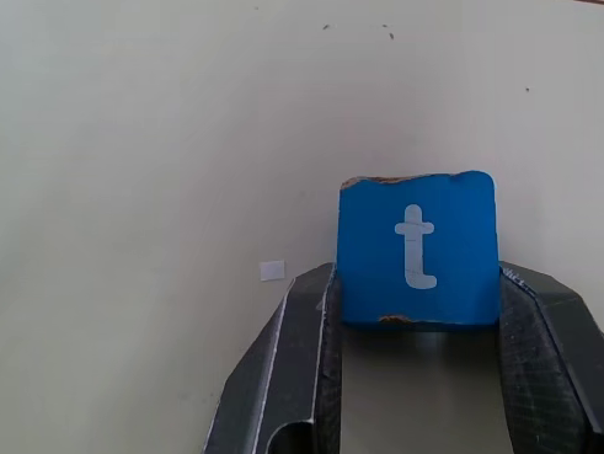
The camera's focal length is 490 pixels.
In the actual world, the point at 385,206 is how far from the blue block at 417,249? About 1.2 centimeters
Need depth of the blue block at 417,249 from the camera. About 9.6 centimeters
How far does the point at 341,292 sit from the point at 416,174? About 4.0 centimeters
Farther one, the point at 256,3 or the point at 341,292? The point at 256,3
What depth does the camera see the point at 474,172 at? About 10.1 centimeters
distance from camera to the point at 385,206? About 10.2 centimeters
How far into the scene is the point at 192,332, counting from the camera? About 10.4 centimeters
For this image, is the point at 369,245 less than 17 centimeters away from the camera? Yes
